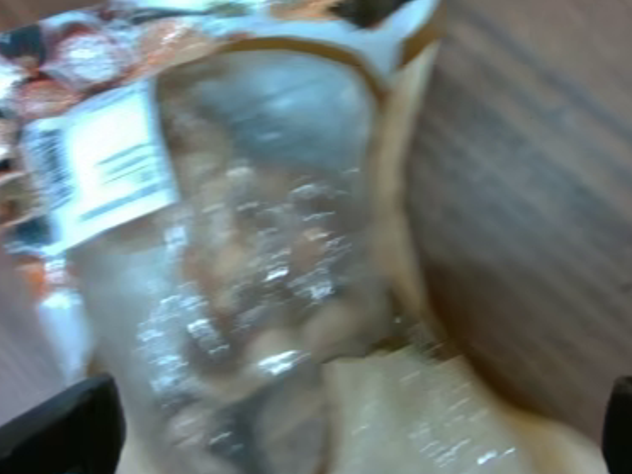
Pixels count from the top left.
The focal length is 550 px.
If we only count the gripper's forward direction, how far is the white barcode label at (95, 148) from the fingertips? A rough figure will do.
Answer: ~64 mm
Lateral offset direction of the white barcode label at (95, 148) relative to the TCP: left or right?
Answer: left
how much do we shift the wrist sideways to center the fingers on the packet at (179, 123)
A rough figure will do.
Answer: left: 46 mm
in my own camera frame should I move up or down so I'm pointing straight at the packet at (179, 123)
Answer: up
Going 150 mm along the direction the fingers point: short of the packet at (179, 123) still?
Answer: no
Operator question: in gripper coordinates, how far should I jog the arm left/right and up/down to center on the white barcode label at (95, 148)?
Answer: left: 69 mm and up: 25 mm
